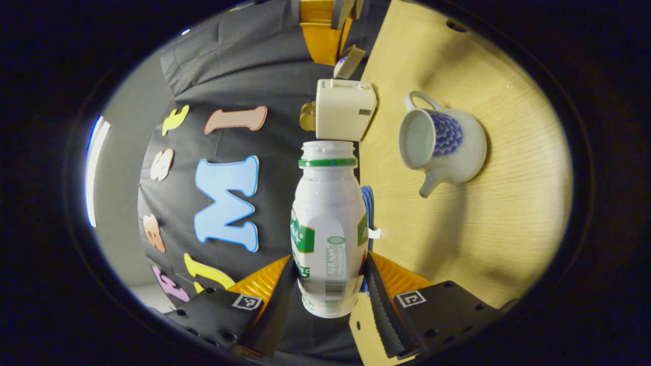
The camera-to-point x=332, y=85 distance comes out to 0.33 m.
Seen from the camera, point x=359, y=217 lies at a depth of 0.10 m.
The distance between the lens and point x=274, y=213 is 0.51 m.
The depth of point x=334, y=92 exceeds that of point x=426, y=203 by 0.14 m.
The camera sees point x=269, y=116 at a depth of 0.58 m.
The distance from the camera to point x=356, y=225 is 0.10 m.
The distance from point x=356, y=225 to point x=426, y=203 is 0.17 m.
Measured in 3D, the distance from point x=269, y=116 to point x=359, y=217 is 0.64 m.
